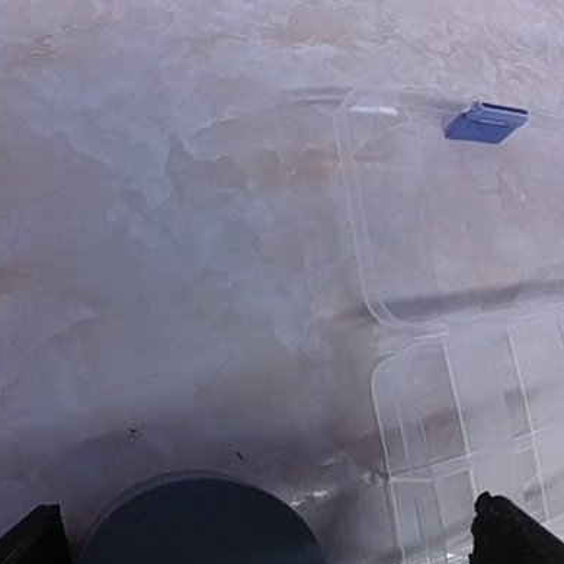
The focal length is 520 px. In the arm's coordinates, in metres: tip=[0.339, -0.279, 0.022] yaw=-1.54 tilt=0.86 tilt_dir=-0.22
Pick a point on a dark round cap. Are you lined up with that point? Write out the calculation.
Dark round cap: pixel (191, 548)
Spot straight below the gripper: (270, 534)
Offset right in the image ≈ -0.016 m
Offset up in the image ≈ -0.003 m
Image right, in the arm's axes = (cos(yaw), sin(yaw)) = (cos(-1.54), sin(-1.54)) = (0.031, -1.000)
Image up, in the arm's axes = (-sin(yaw), cos(yaw)) = (1.000, 0.031)
Move = offset right · image right + offset up · image up = -0.016 · (0.031, -1.000) + (-0.003) · (1.000, 0.031) = (-0.003, 0.016) m
New position = tip + move = (0.339, -0.279) + (-0.003, 0.016) = (0.336, -0.263) m
Distance to move = √((-0.003)² + 0.016²) = 0.016 m
Lined up (within 0.02 m)? 0.016 < 0.02, so yes
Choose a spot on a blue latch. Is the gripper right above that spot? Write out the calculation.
Blue latch: pixel (487, 122)
Spot straight below the gripper: (270, 534)
Offset right in the image ≈ 0.078 m
Offset up in the image ≈ 0.116 m
Image right, in the arm's axes = (cos(yaw), sin(yaw)) = (cos(-1.54), sin(-1.54)) = (0.031, -1.000)
Image up, in the arm's axes = (-sin(yaw), cos(yaw)) = (1.000, 0.031)
Move = offset right · image right + offset up · image up = 0.078 · (0.031, -1.000) + 0.116 · (1.000, 0.031) = (0.118, -0.074) m
New position = tip + move = (0.339, -0.279) + (0.118, -0.074) = (0.457, -0.353) m
Distance to move = √(0.118² + (-0.074)²) = 0.139 m
Lined up (within 0.02 m)? 0.139 ≥ 0.02, so no
